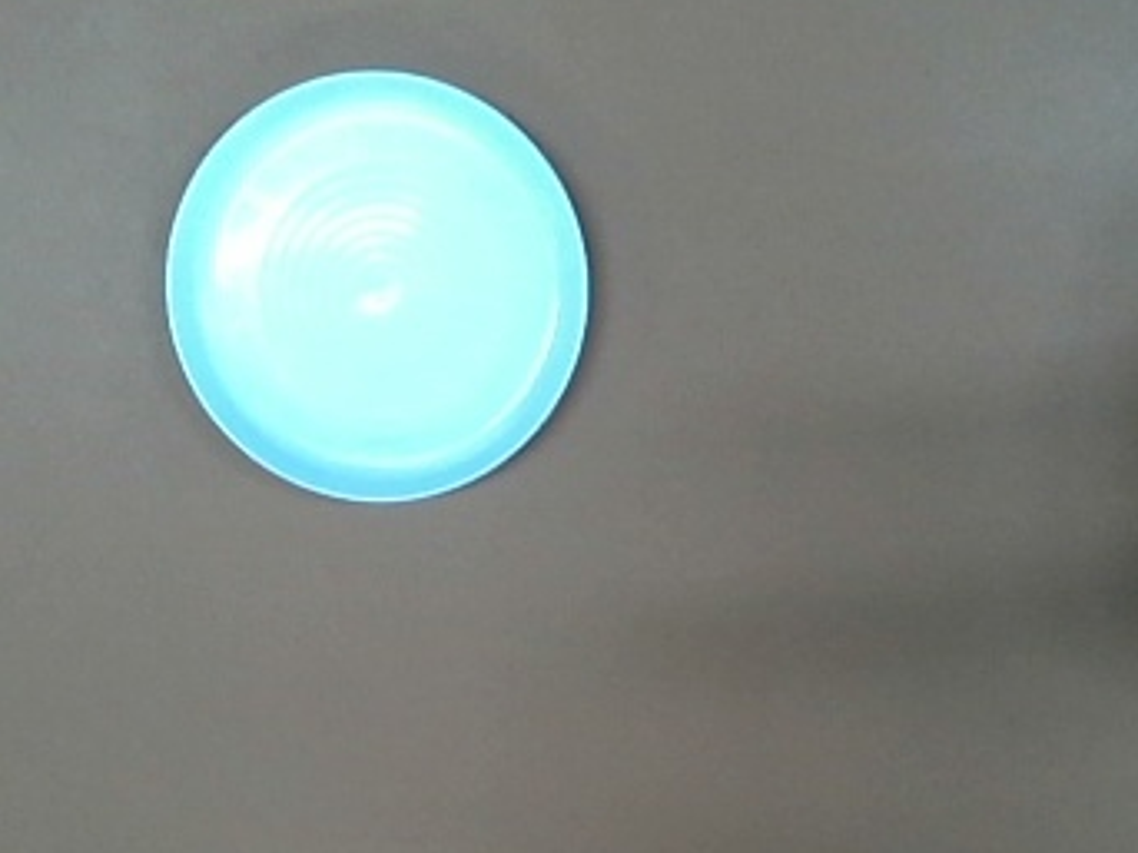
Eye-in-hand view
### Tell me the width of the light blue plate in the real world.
0.19 m

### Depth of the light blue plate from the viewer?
0.57 m

